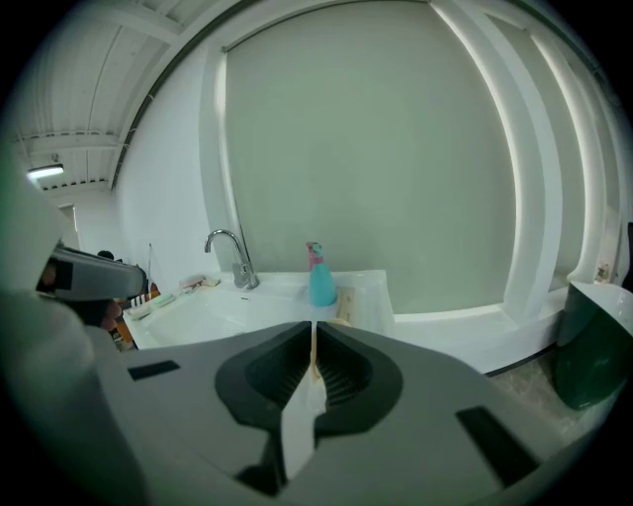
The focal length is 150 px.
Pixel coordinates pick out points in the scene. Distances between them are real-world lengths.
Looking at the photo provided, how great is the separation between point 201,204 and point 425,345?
1.29 m

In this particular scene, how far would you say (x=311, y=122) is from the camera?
0.55m

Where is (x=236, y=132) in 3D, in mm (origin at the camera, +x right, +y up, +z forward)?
(-462, 687, 666)

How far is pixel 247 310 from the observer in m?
0.54

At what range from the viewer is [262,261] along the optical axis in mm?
857

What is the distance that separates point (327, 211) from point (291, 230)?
0.21 meters

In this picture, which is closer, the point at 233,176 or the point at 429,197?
the point at 429,197

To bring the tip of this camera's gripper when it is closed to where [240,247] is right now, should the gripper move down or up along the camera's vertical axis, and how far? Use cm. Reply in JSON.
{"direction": "up", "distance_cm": 6.9}

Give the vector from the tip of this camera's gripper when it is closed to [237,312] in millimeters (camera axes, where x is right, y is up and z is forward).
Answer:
(-322, -202, 448)

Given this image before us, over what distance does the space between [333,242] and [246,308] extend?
47.2 cm

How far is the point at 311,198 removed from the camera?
0.66 m

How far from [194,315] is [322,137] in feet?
3.27

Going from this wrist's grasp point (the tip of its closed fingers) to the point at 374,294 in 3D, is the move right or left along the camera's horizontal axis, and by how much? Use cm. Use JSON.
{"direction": "right", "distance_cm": 17.8}

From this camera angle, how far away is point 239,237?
0.84m

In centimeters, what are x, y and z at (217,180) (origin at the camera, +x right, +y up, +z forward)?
(-54.9, 39.3, 68.7)

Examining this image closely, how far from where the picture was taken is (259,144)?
0.65 m

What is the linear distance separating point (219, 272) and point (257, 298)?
1.186 feet

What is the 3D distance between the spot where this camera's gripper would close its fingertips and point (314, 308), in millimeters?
337

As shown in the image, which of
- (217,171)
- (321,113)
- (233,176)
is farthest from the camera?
(233,176)

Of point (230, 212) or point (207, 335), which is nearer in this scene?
point (207, 335)

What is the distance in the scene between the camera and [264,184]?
2.331 feet

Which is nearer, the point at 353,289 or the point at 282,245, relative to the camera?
the point at 353,289

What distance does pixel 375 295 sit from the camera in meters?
0.41

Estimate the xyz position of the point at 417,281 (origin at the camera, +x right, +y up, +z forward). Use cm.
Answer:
(47.8, -14.0, 62.3)

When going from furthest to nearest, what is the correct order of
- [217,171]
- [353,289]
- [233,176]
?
[233,176] → [217,171] → [353,289]

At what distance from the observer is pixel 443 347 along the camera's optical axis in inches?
19.61

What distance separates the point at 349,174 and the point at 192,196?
0.81 meters
